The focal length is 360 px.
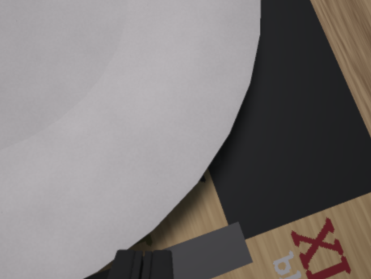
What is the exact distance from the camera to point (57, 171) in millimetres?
126

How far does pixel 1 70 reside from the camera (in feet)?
0.448

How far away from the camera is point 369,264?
0.149 metres

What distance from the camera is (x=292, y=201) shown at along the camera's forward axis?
0.490ft

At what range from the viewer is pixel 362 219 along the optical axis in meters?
0.153

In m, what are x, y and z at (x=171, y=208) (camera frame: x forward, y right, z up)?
(0.124, -0.005, -0.024)

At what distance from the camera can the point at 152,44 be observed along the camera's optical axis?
146mm

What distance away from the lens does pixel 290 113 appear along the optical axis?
0.522 feet

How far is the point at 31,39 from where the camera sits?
0.142 metres

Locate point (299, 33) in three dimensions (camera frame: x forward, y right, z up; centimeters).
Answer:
(17.0, 5.3, 4.9)

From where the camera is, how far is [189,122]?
135 millimetres

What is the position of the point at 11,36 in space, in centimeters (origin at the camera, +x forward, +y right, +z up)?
(14.0, -7.0, 4.1)
